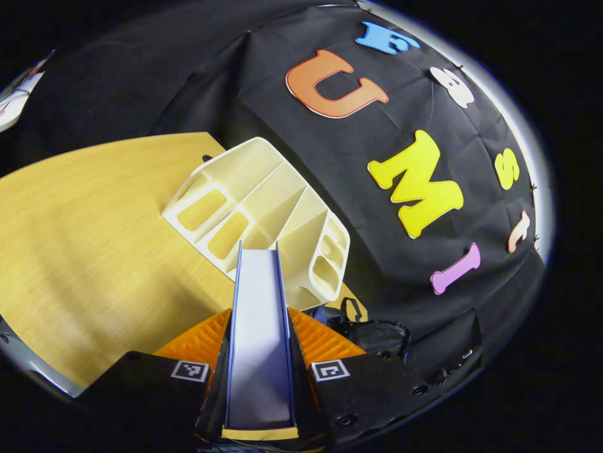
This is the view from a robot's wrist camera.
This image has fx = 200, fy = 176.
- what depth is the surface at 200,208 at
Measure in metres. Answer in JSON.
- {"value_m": 0.375}
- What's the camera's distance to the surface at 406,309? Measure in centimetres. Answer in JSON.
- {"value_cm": 67.8}
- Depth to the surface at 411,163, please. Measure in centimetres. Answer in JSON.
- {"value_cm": 57.4}
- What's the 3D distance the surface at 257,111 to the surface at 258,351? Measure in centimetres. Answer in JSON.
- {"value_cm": 68.4}
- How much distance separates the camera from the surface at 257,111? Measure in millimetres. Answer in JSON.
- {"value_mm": 535}
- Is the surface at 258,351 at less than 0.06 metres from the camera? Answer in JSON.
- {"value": false}
